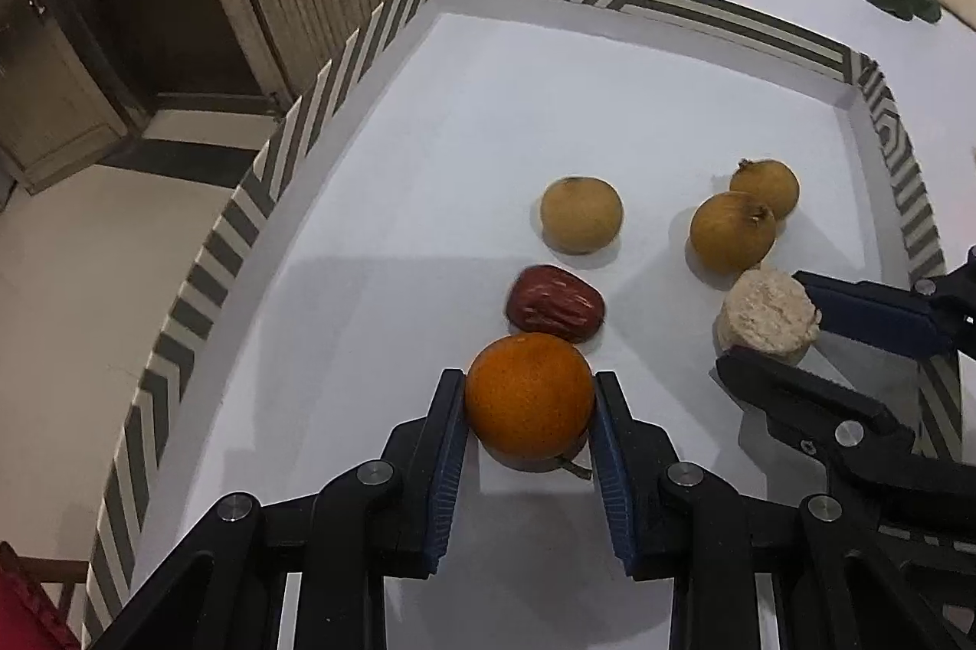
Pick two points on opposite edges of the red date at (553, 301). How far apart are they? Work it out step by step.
Real size ~ 2.7 cm
Edge pixels: (508, 291), (605, 314)
Size in pixels = sqrt((605 - 508)**2 + (314 - 291)**2) = 100 px
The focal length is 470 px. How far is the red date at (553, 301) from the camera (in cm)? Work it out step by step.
Depth = focal length * real size / size in pixels = 470 * 2.7 / 100 = 12.7 cm
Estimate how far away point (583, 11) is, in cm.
19.8
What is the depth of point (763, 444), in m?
0.122
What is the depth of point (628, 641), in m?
0.097
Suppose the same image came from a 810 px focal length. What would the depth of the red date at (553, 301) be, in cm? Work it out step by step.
Depth = focal length * real size / size in pixels = 810 * 2.7 / 100 = 21.9 cm
